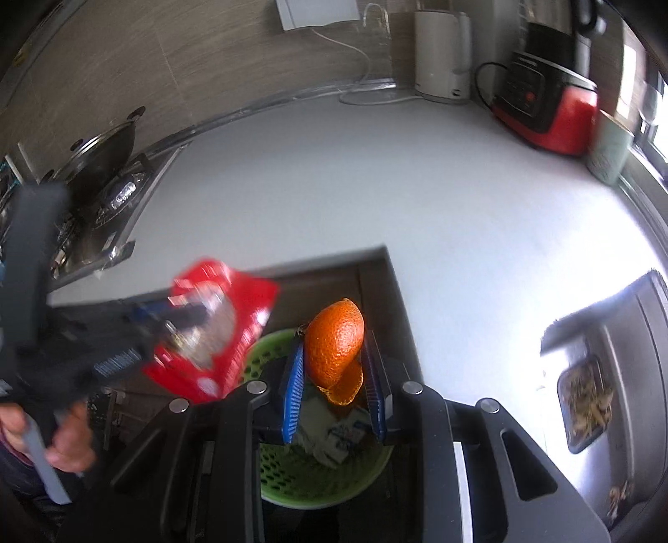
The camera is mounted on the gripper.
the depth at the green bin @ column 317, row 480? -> 34 cm
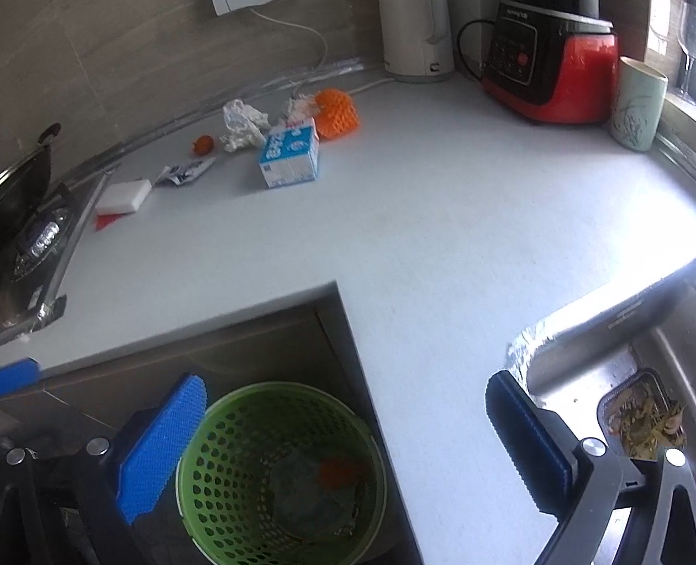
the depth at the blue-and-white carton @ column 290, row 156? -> 38 cm
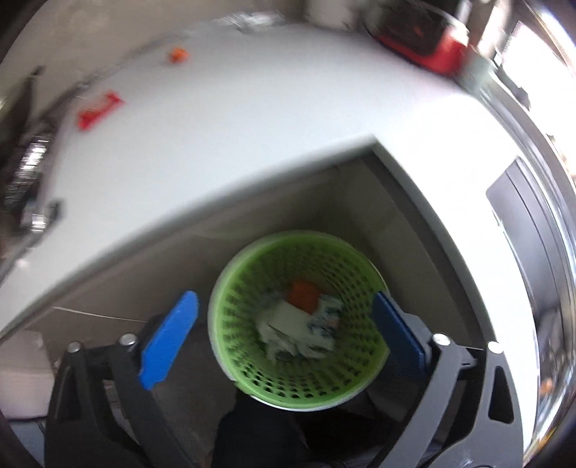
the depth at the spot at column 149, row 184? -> 18 cm
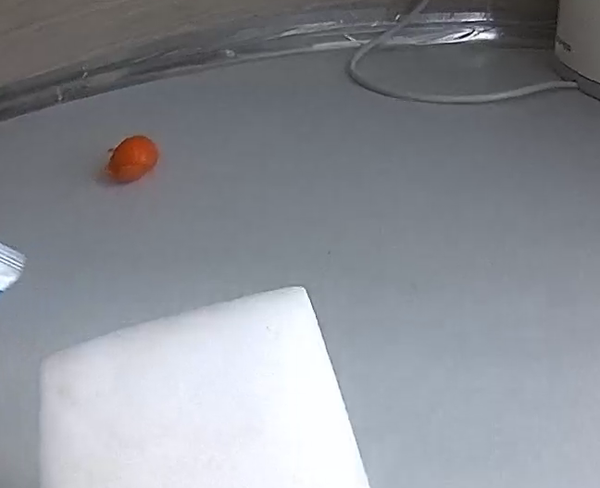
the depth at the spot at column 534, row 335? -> 26 cm
